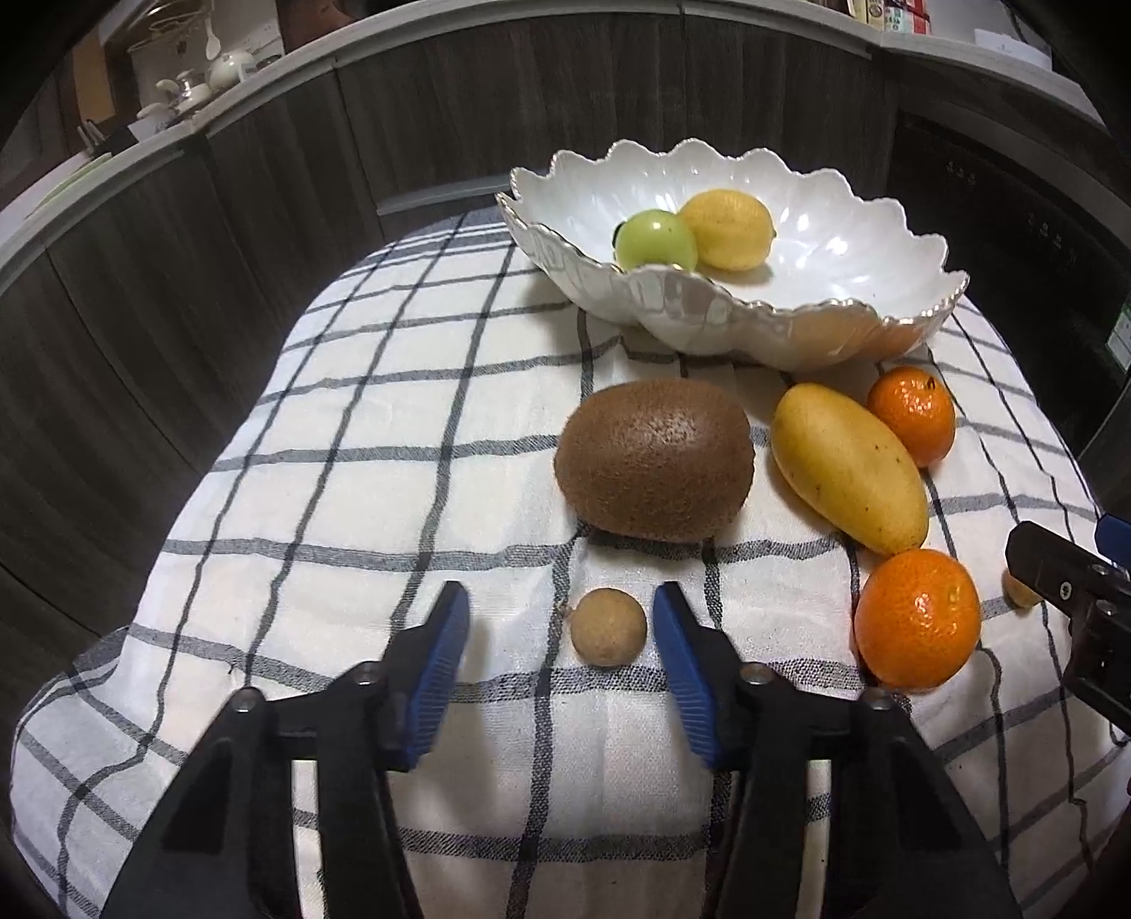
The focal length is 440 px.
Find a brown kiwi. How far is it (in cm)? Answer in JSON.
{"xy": [654, 457], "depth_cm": 11.7}
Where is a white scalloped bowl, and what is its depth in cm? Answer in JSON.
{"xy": [846, 282], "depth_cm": 23.4}
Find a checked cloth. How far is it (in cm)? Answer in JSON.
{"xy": [390, 464], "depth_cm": 18.2}
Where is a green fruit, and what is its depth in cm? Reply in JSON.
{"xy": [654, 237], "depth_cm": 20.8}
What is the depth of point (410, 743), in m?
0.064
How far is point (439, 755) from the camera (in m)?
0.108
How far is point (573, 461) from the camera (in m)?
0.126
